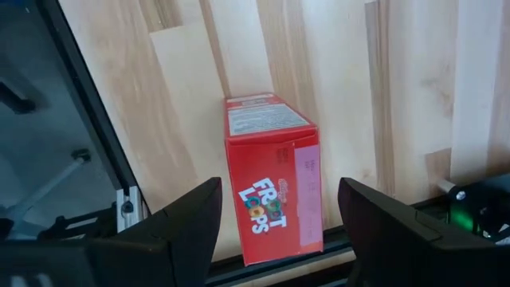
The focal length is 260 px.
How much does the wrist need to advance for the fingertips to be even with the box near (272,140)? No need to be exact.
11 mm
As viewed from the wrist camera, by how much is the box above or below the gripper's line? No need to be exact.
up by 18 mm
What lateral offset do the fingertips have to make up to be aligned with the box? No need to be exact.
left by 4 mm
